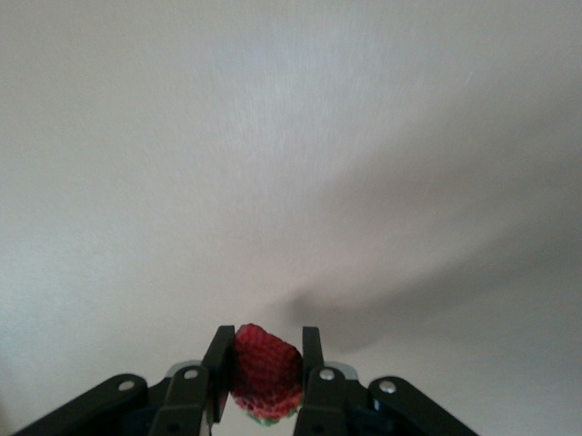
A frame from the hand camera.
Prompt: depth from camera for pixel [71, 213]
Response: 8.9 in.

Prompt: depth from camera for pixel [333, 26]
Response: 6.2 in.

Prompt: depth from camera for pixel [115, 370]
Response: 9.8 in.

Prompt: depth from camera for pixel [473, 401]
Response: 7.2 in.

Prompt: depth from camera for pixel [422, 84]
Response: 6.1 in.

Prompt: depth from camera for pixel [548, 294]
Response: 6.3 in.

